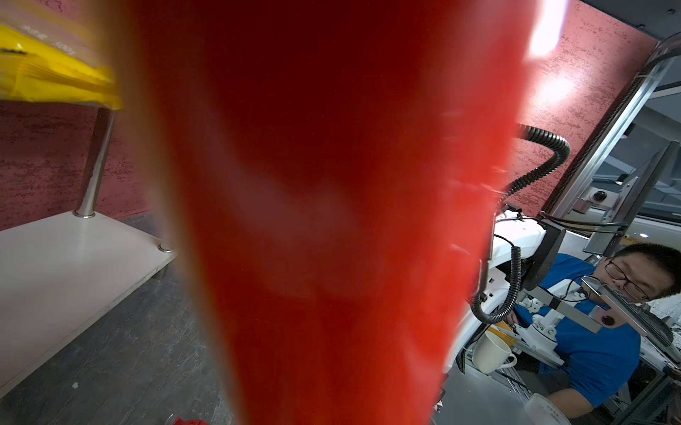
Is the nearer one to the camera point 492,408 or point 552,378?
point 492,408

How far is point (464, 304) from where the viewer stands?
12.4cm

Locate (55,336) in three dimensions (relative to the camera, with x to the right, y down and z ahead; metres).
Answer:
(-0.332, 0.139, 0.281)

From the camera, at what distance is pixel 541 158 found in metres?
0.650

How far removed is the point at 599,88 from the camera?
23.75 inches

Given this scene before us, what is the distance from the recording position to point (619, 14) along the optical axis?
56.4cm

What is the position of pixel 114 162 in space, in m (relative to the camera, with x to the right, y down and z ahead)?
(-0.519, -0.106, 0.555)

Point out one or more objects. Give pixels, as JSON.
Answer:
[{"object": "red spaghetti pack", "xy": [332, 221]}]

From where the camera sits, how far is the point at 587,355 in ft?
3.305

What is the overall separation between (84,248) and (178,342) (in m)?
0.216

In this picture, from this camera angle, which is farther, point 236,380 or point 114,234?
point 114,234

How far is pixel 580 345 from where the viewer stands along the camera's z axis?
103.7 cm

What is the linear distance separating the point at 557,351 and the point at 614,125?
1.013 metres

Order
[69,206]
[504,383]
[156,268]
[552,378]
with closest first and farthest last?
[156,268] → [69,206] → [504,383] → [552,378]

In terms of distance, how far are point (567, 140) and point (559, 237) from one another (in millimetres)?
456

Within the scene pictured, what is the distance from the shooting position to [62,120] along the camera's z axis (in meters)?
0.429

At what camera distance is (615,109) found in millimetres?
595

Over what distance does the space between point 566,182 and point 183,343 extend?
3.098ft
